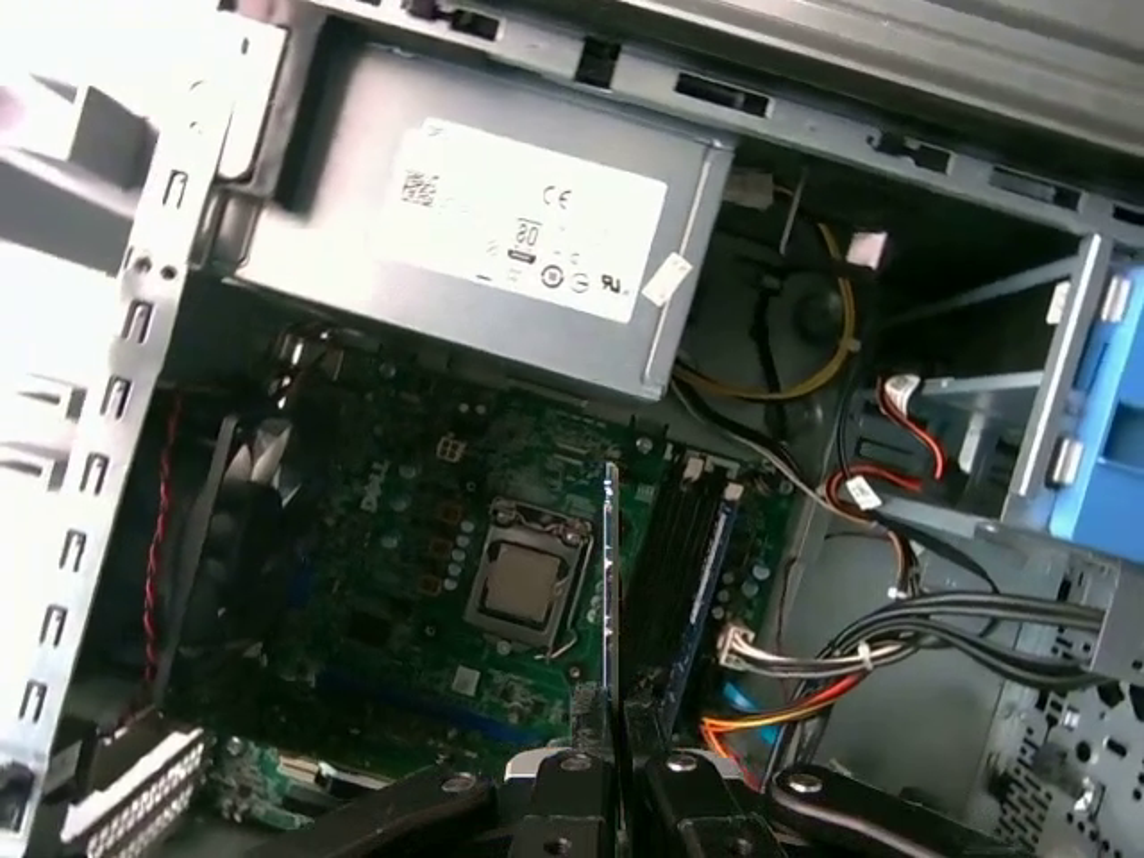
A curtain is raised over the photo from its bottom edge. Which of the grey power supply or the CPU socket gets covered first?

the CPU socket

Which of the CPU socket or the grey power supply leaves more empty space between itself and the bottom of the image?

the grey power supply

